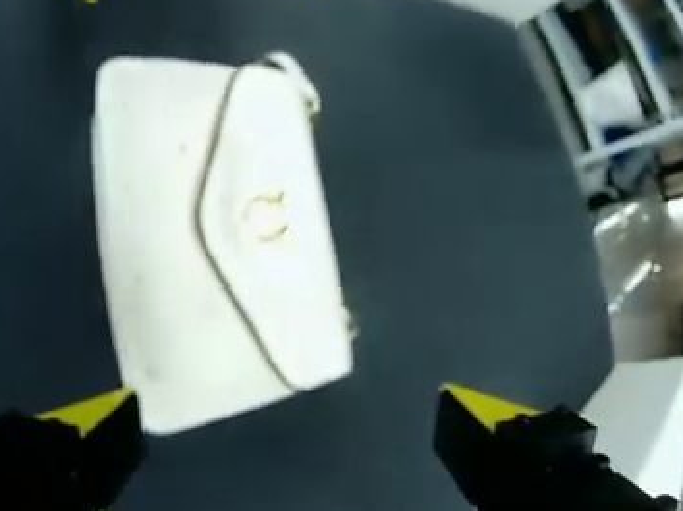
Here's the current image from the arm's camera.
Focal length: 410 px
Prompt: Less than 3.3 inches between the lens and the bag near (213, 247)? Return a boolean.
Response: False

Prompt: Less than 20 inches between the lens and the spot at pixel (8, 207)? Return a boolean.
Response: True

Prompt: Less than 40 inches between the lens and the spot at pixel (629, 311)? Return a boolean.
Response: False

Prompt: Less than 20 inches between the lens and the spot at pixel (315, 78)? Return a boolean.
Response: True

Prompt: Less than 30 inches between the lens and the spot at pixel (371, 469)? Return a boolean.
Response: True

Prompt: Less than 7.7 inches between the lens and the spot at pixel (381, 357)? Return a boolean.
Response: False

